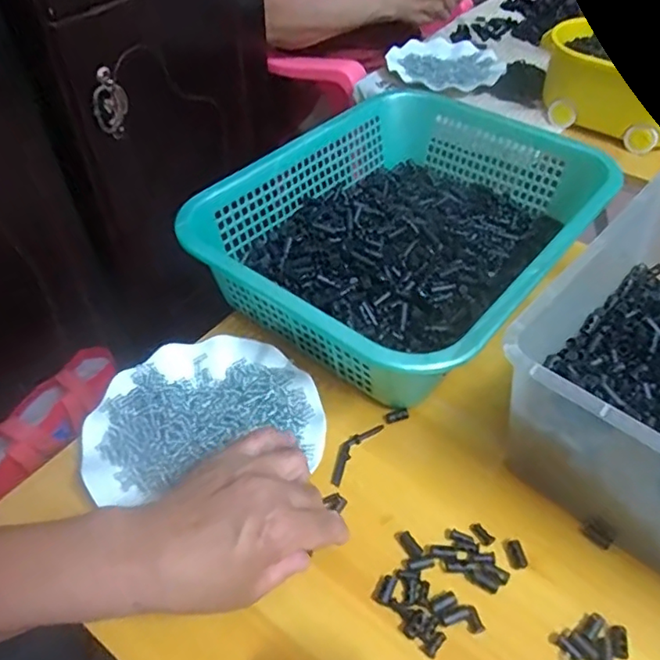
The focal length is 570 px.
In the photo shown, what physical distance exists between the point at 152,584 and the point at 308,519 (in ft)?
0.306

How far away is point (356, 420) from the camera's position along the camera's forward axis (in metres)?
0.483

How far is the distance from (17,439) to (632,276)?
783 millimetres

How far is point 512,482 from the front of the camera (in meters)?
0.456

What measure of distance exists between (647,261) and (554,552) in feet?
0.974

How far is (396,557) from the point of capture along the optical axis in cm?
40.7

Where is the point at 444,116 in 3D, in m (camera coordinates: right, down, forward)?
(0.137, -0.256, 0.687)

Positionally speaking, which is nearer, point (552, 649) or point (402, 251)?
point (552, 649)

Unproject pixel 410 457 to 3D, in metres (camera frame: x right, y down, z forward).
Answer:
(0.066, 0.104, 0.467)

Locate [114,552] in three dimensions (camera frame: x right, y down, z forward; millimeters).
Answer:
(-118, 122, 315)

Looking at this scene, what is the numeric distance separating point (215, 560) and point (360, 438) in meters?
0.182

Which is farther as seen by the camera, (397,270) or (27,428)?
(27,428)

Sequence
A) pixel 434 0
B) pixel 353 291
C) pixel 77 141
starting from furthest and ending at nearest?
pixel 434 0 > pixel 77 141 > pixel 353 291

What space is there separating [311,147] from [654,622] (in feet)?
1.689

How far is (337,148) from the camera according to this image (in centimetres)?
65.3

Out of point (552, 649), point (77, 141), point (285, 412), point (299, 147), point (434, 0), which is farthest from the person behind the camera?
point (434, 0)

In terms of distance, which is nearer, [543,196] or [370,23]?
[543,196]

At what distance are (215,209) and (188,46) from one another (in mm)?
385

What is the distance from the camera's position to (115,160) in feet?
2.682

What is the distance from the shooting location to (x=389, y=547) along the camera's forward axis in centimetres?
41.3

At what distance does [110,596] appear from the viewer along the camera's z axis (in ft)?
1.023

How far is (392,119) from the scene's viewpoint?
688 mm

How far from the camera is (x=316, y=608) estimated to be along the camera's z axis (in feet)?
1.259
